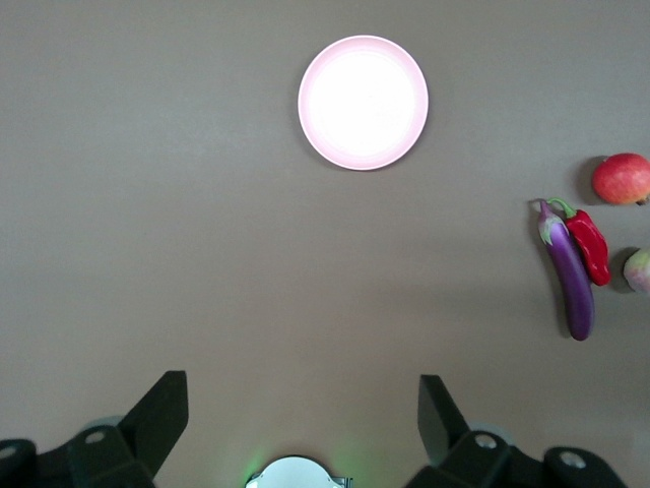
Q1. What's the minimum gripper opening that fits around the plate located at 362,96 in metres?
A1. 0.198

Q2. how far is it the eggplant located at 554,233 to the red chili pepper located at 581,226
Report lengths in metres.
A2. 0.043

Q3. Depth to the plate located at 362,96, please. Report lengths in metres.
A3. 0.615

